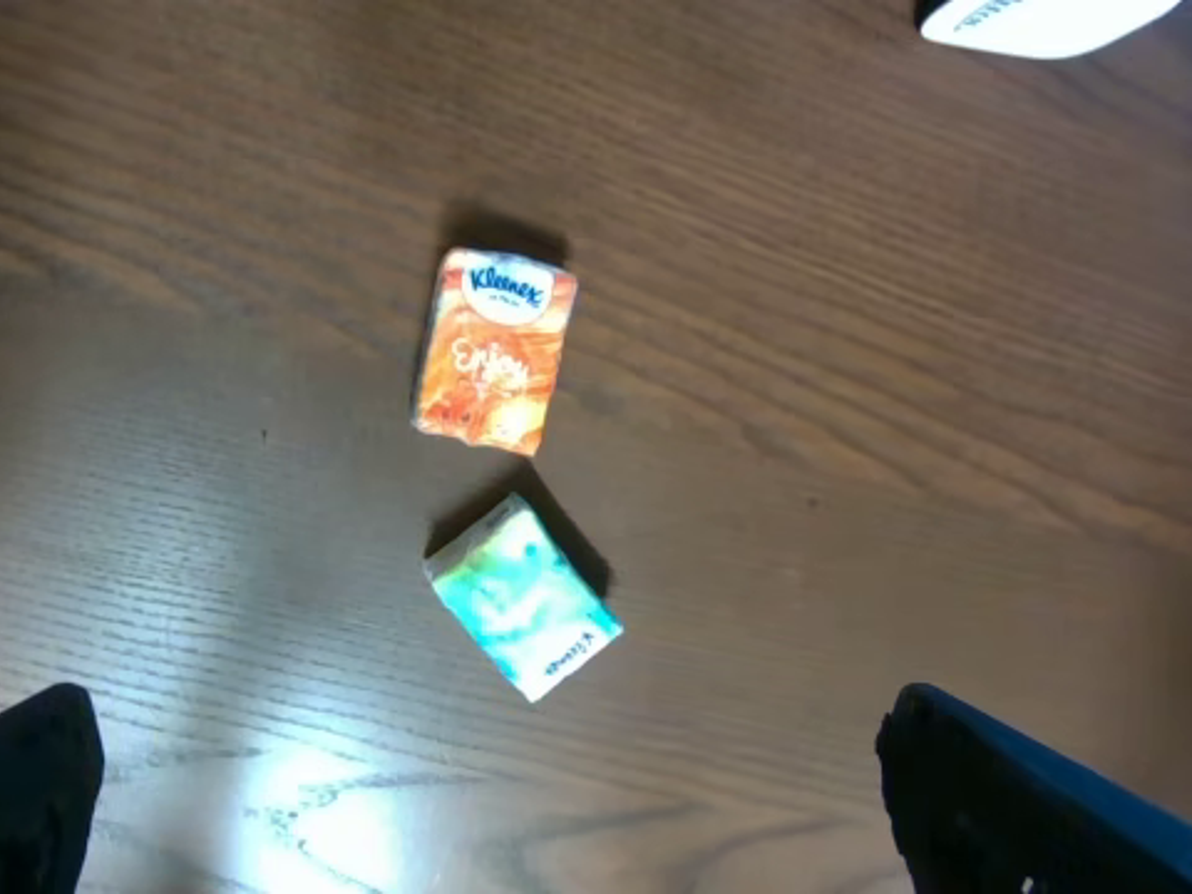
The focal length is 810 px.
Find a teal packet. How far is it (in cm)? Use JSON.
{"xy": [517, 597], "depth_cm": 33.2}
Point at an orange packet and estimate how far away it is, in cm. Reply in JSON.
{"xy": [502, 296], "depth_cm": 31.0}
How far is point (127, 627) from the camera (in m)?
0.34
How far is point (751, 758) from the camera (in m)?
0.41
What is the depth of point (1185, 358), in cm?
41.7
